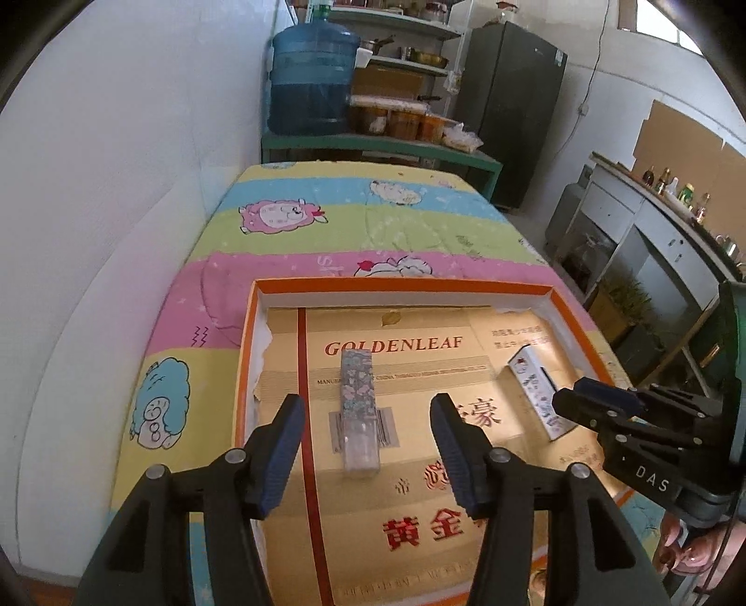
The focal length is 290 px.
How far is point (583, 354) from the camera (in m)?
0.23
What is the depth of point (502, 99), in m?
1.27
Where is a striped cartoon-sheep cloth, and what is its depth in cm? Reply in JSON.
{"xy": [327, 219], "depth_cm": 35.3}
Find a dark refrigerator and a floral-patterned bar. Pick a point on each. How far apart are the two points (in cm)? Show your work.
Dark refrigerator: pixel (513, 107), depth ≈ 130.7 cm
Floral-patterned bar: pixel (357, 392), depth ≈ 16.5 cm
Difference across the image ≈ 177.3 cm
Depth difference = 130.7 − 16.5 = 114.2 cm
Total distance = √(difference across the image² + depth difference²) = √(177.3² + 114.2²) = 210.9 cm
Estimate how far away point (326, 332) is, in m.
0.22
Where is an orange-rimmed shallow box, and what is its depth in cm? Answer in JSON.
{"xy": [243, 354], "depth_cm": 16.2}
